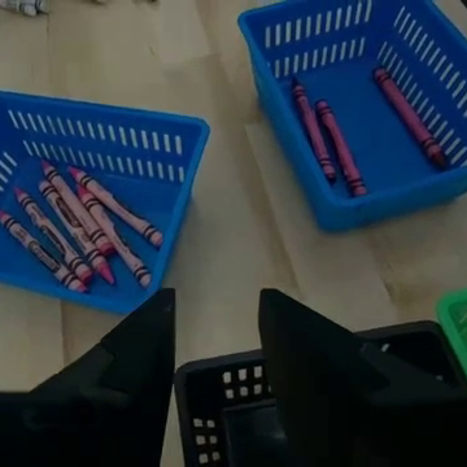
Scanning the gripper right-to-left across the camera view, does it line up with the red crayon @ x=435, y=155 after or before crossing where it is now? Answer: before
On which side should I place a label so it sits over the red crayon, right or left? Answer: right
